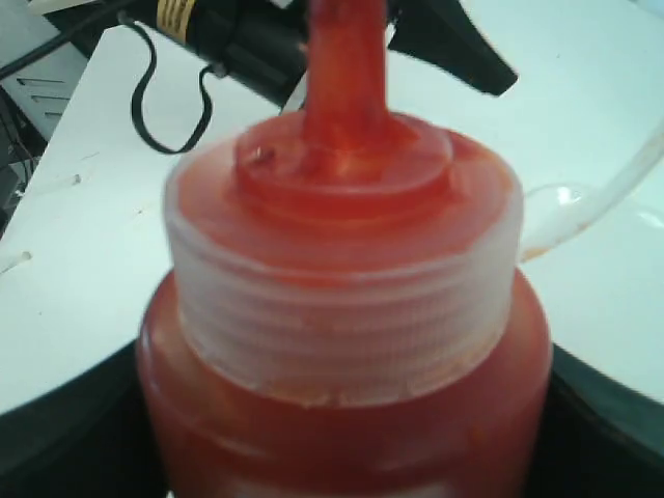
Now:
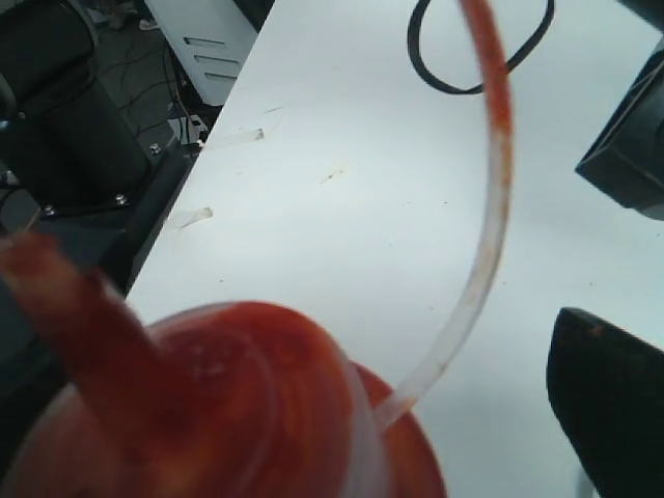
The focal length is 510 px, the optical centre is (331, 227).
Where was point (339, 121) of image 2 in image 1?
[148, 162]
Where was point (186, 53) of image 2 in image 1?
[21, 94]
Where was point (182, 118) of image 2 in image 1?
[25, 161]
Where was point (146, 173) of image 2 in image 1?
out of view
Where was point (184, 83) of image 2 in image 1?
[23, 125]
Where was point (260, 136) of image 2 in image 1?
[77, 181]
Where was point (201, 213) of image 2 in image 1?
[21, 256]
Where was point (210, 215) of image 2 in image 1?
[29, 257]
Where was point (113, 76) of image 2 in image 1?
out of view
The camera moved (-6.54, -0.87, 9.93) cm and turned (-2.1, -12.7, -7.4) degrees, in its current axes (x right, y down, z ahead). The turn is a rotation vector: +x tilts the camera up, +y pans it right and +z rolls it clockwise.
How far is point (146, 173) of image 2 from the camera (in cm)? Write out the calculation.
In image 1: out of view, so can't triangulate
Estimated depth ≈ 44.2 cm
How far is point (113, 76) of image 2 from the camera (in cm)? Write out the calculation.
In image 1: out of view, so can't triangulate
Estimated depth ≈ 286.9 cm
